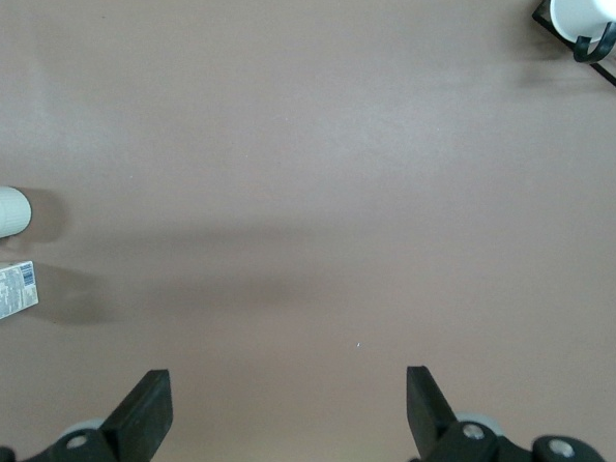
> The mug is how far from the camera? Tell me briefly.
Roughly 580 mm from the viewpoint.
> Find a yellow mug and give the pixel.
I can't spot any yellow mug.
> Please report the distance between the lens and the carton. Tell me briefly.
Close to 595 mm.
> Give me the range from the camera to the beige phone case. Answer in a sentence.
This image doesn't seem to have a beige phone case in it.
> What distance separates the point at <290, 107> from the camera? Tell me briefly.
588 mm or so.
